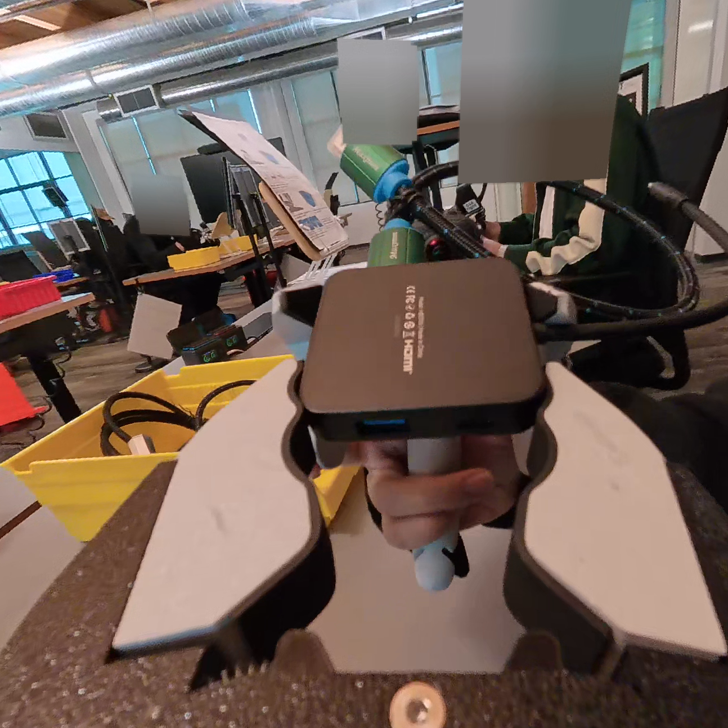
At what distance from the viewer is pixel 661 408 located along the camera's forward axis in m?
0.279

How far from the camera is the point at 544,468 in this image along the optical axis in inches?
3.26

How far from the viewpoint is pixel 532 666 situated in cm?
5.1

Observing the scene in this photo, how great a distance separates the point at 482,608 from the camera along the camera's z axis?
0.282 m

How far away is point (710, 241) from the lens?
10.947ft

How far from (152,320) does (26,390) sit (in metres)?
1.407

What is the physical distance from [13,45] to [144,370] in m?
4.505

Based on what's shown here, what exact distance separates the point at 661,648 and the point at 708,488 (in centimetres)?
26.4

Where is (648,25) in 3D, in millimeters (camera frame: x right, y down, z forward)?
(2743, -3199, 4299)

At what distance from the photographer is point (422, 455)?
0.196 meters

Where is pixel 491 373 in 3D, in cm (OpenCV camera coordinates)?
(3.3, 0.3, 11.0)

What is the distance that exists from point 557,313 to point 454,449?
0.303 feet

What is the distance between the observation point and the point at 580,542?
0.066 metres

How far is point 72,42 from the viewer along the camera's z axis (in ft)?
18.248

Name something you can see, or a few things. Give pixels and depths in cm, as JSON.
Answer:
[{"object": "black HDMI switch", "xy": [422, 347], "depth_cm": 11.9}, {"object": "yellow bin", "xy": [74, 470], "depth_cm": 41.0}]
